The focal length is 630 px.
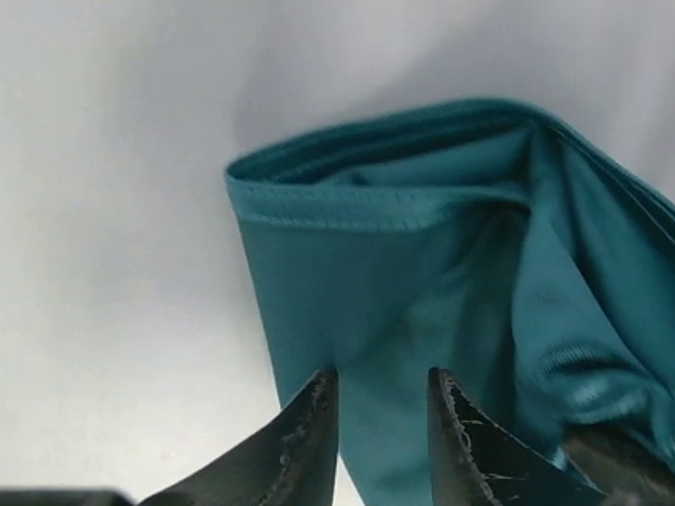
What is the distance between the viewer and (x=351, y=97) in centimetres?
14.7

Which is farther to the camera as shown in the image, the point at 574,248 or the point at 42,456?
the point at 42,456

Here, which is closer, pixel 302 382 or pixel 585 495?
pixel 585 495

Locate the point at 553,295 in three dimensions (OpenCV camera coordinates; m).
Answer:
(0.046, 0.009, 0.130)

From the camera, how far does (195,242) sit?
157mm

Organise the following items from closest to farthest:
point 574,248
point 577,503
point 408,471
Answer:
1. point 577,503
2. point 574,248
3. point 408,471

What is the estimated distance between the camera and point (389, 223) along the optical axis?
136mm

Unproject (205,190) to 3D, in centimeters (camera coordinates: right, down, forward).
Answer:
(-3.2, -1.5, 15.3)

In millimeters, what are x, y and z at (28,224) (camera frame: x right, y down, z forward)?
(-75, -6, 156)

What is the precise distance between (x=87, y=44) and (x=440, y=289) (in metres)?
0.10

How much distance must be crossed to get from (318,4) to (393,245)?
5.5 centimetres

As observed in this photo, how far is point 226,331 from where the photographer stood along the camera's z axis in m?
0.17

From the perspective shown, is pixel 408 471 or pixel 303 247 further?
pixel 408 471

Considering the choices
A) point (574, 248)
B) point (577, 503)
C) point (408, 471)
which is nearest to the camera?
point (577, 503)

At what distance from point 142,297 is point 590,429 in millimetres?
112

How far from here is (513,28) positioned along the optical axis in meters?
0.14

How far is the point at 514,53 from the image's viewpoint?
0.475 feet

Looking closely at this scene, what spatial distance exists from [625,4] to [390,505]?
0.14m

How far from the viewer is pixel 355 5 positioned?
0.14m

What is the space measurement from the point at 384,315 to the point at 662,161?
81 millimetres

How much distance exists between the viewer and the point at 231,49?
14.4 cm

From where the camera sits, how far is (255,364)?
6.63 inches

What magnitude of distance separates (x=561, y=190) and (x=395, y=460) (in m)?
0.08
